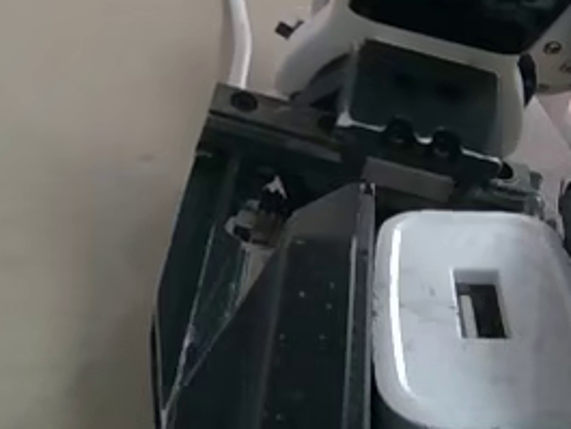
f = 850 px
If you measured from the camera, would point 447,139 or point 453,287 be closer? point 453,287
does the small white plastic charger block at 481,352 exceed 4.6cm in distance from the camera Yes
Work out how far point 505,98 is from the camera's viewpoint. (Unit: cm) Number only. 20.8
